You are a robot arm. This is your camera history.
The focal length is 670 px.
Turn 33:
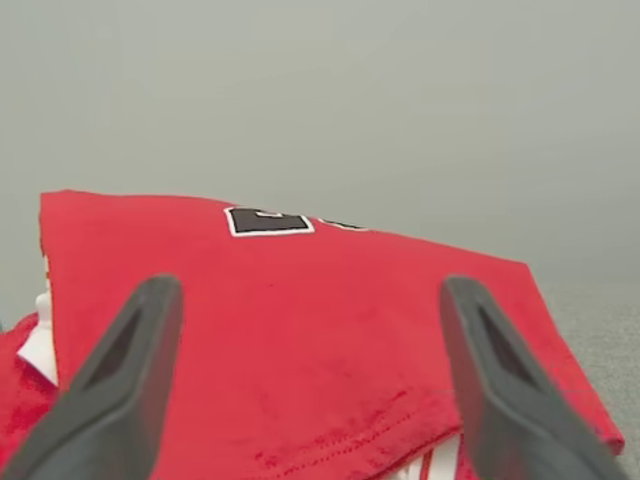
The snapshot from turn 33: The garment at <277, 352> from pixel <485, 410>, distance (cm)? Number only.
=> 20.4
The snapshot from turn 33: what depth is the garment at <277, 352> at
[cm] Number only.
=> 27.9
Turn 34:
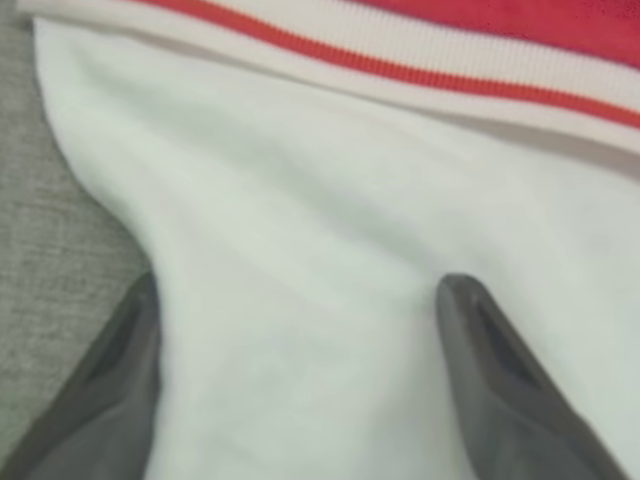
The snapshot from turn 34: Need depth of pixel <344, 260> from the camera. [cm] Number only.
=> 10.8
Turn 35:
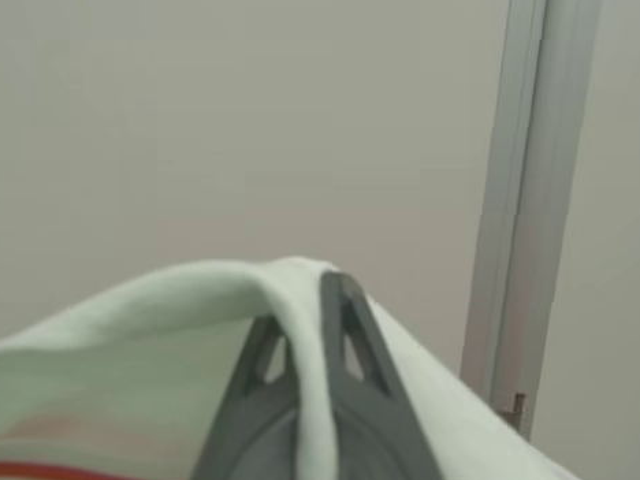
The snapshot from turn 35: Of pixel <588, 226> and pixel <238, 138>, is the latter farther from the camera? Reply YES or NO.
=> NO
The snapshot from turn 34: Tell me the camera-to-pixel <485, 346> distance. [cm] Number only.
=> 8.5
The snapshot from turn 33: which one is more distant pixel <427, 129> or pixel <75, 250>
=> pixel <427, 129>
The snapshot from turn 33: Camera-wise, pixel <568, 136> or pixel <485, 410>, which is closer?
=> pixel <485, 410>
